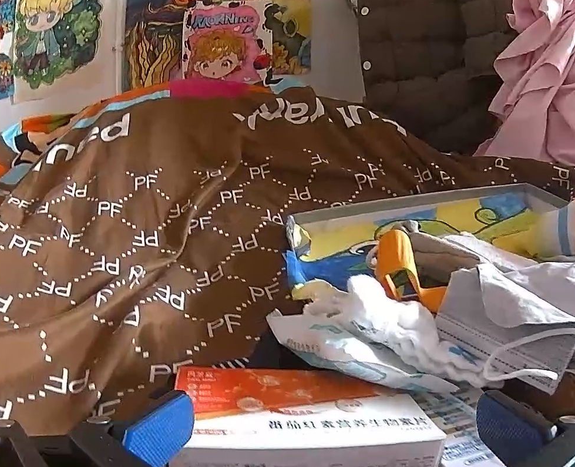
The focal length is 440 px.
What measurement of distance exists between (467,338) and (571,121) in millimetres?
514

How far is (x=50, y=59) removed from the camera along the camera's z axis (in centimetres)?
101.1

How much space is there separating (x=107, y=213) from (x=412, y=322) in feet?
1.410

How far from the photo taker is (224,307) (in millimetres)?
410

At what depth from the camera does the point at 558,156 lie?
56.7 cm

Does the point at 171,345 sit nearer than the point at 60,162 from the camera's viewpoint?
Yes

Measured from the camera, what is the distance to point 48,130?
0.925m

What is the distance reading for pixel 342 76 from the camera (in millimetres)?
1266

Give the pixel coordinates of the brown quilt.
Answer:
[96,248]

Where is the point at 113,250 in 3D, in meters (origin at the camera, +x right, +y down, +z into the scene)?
(-0.202, 0.015, 0.482)

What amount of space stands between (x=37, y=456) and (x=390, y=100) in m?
0.980

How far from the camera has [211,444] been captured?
0.165m

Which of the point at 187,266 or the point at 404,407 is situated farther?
the point at 187,266

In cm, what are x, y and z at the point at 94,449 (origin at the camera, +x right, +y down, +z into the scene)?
(-4.2, 4.3, 7.8)

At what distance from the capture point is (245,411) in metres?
0.195

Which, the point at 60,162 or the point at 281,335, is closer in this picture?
the point at 281,335

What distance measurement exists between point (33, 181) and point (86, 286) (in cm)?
30.9

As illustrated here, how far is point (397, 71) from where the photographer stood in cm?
94.2
